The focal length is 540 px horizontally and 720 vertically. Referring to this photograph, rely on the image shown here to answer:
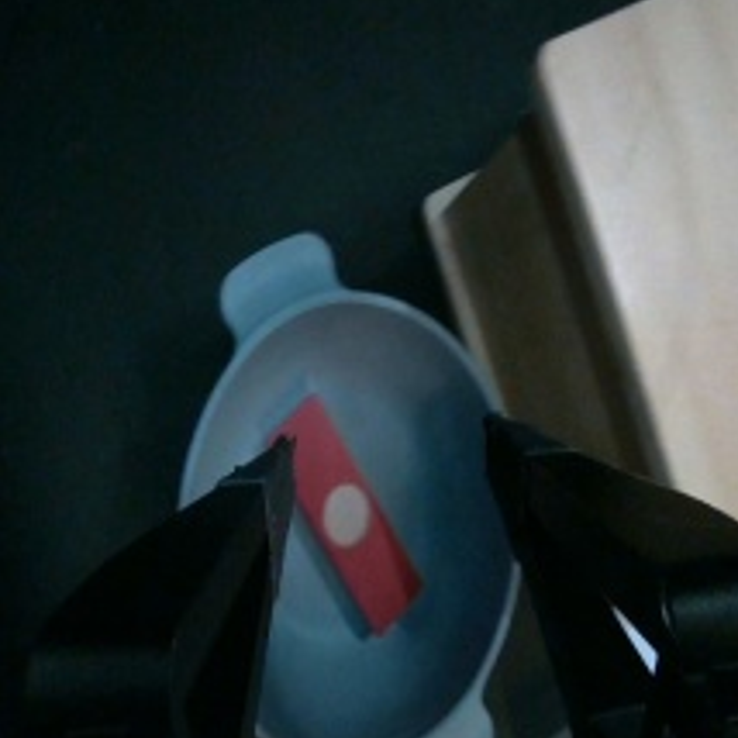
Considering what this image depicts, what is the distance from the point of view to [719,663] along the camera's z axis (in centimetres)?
7.1

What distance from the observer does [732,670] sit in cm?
7.1

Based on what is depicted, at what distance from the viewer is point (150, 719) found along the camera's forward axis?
0.070 m

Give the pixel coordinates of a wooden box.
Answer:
(663, 215)

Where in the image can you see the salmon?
(353,519)

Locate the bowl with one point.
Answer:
(298, 353)

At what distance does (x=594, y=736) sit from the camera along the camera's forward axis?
99 mm

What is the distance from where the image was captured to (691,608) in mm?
71
